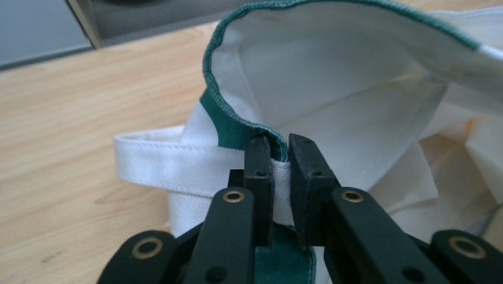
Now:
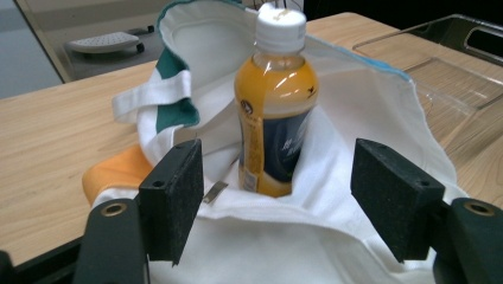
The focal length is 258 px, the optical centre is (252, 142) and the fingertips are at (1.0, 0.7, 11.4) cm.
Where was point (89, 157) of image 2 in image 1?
[80, 218]
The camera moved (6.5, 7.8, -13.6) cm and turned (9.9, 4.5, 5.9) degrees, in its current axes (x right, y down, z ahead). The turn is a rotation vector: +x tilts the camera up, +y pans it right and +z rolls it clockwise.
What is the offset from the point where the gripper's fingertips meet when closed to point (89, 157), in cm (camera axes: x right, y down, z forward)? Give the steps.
In image 1: (80, 218)
Lens distortion: small
Corrected for the turn = (80, 218) rotated by (-9.9, -4.5, -5.9) degrees = (46, 298)
Parallax in y = 298 - 157 = 141 px
Pixels from centre = 298 - 142 = 156 px
Depth = (focal length * move down - pixels from centre * move ahead) / parallax = (258 * 7.8 - 156 * (-13.6)) / 141 = (2012.4 - (-2121.6)) / 141 = 4134 / 141 = 29.3 cm
Right of the camera = (x - centre x) * depth / focal length = (89 - 252) * 29.3 / 258 = -18.5 cm
Down from the camera = (y - centre y) * depth / focal length = (157 - 142) * 29.3 / 258 = 1.7 cm
From the fingertips = (right, down, depth) - fingertips = (-18.5, 1.7, 29.3) - (1.0, 0.7, 11.4) = (-19.5, 1.0, 17.9) cm
Between the fingers? no
